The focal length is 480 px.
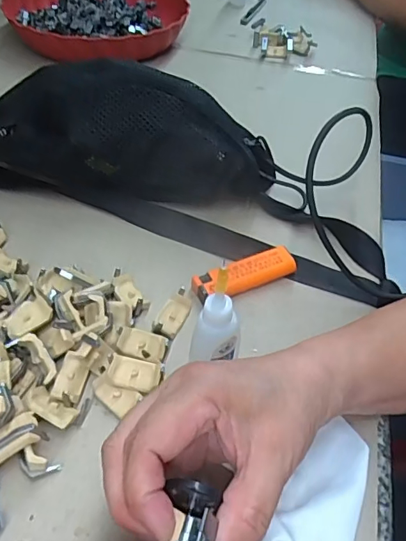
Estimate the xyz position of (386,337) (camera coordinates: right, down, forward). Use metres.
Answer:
(0.106, 0.038, 0.282)

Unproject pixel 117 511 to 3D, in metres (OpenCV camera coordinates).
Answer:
(-0.035, 0.098, 0.207)

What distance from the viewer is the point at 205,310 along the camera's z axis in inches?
11.11

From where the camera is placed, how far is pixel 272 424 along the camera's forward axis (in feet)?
0.733

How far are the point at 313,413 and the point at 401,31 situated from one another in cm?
73.3

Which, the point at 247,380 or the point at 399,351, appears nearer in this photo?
the point at 247,380

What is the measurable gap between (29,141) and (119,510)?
0.951 feet

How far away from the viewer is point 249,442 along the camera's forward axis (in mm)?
223

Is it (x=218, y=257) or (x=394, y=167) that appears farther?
(x=394, y=167)

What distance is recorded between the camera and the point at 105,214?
41.7cm

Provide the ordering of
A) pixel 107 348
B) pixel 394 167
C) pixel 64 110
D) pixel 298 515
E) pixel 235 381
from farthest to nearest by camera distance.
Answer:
pixel 394 167 > pixel 64 110 > pixel 107 348 > pixel 298 515 > pixel 235 381

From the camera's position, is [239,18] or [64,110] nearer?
[64,110]

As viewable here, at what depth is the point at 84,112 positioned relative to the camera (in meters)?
0.370

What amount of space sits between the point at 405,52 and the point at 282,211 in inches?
21.22

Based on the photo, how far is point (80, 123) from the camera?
0.369 m

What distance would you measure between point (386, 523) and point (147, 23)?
0.615m

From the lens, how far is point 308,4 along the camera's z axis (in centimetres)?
80.4

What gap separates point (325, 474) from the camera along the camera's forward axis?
0.278 metres

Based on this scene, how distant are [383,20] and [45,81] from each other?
61.5 cm

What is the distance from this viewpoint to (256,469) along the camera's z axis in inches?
8.36

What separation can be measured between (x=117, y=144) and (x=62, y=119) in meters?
0.047

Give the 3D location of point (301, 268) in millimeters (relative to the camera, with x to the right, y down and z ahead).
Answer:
(78, -2, 382)

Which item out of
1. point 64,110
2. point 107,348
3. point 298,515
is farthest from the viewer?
point 64,110
